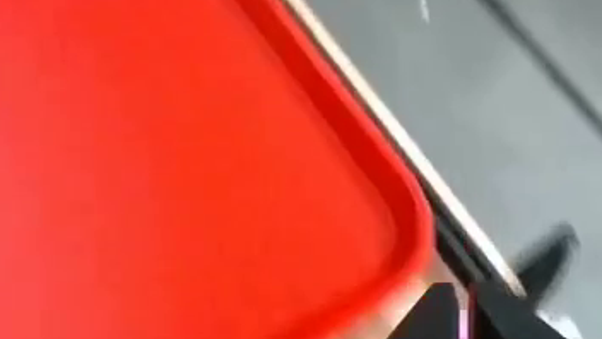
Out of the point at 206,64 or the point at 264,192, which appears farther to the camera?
the point at 206,64

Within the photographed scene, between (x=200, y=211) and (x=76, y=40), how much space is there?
0.164 meters

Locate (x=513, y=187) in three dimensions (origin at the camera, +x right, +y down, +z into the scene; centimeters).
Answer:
(62.1, 5.0, 154.7)

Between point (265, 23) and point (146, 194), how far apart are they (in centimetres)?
17.6

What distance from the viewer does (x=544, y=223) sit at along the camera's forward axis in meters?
1.497

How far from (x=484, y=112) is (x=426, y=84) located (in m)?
0.202

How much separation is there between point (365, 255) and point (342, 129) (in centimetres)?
10.3

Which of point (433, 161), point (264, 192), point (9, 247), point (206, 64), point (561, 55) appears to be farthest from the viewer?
point (561, 55)

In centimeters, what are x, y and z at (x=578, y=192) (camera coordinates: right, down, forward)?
(84.4, 6.6, 157.6)

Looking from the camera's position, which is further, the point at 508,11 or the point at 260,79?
the point at 508,11

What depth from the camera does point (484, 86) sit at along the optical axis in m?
1.749

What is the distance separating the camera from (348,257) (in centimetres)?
38.3

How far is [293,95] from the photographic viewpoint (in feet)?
1.482

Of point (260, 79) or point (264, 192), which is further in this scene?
point (260, 79)

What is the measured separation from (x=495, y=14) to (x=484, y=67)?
0.290 metres

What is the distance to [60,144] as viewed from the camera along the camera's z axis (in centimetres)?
39.8

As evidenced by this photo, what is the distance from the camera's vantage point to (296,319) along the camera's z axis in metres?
0.355

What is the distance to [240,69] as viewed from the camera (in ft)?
1.501

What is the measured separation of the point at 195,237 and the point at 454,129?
136.7 centimetres

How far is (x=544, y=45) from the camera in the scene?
191.8cm

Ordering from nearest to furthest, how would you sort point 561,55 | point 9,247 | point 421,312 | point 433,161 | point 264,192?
point 421,312 → point 9,247 → point 264,192 → point 433,161 → point 561,55

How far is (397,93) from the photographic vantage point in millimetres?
1663

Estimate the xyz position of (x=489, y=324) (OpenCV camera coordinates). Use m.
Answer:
(0.028, 0.023, 0.078)
